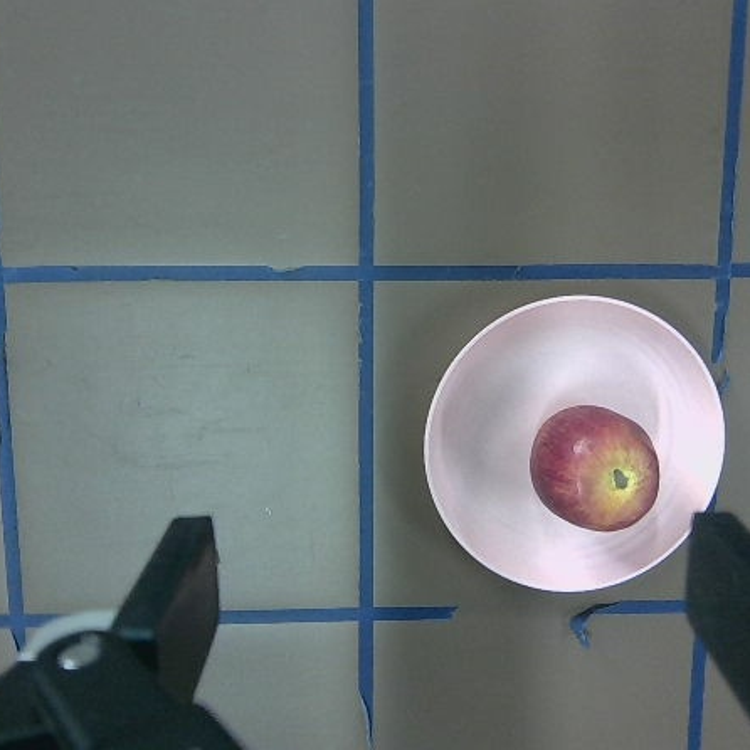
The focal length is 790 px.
Operator: Dragging the apple to the right in the image: toward the centre or away from the centre?
(A) toward the centre
(B) away from the centre
Robot: (B)
Operator: If this picture were projected onto a screen, which side would the apple be on for the audience in front: left or right?
(A) right
(B) left
Robot: (A)
